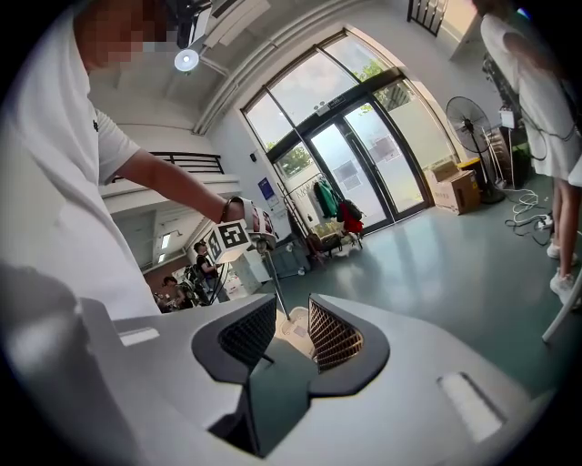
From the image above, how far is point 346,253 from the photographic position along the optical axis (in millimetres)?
2118

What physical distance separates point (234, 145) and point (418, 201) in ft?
12.356

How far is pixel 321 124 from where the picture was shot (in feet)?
6.804

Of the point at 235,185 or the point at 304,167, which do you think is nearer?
the point at 304,167

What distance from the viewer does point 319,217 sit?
2198 millimetres

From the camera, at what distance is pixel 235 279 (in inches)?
141.18

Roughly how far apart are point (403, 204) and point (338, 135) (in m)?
1.606

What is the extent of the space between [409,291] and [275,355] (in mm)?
1176

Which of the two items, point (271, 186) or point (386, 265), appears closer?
point (386, 265)

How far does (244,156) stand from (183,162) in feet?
4.174

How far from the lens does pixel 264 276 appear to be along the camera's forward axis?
278.3cm

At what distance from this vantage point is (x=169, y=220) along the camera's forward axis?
96.83 inches

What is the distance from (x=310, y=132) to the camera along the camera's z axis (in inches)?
87.89

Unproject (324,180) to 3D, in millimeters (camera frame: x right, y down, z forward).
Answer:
(496, -778, 2111)

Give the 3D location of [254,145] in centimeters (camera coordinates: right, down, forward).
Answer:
(-79.8, -171.2, 249.6)

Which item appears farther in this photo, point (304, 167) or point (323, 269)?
point (304, 167)

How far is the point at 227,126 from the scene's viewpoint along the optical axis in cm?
258.7
